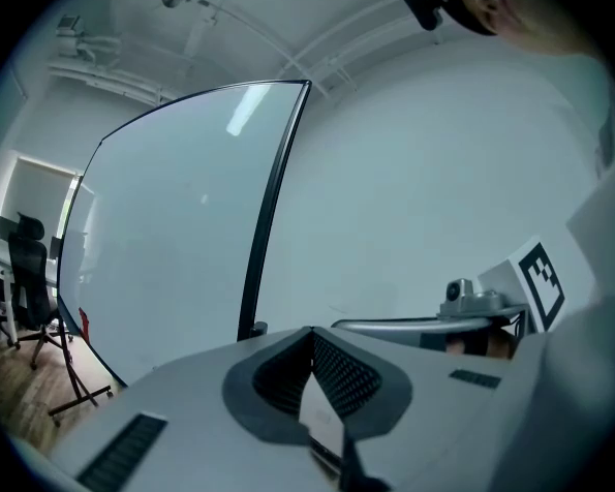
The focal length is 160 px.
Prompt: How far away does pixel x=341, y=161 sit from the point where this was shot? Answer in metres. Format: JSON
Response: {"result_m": 1.074}

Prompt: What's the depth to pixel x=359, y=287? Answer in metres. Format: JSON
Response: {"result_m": 0.783}

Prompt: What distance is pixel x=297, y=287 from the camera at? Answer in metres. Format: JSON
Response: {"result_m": 1.090}

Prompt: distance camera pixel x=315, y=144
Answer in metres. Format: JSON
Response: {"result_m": 1.362}

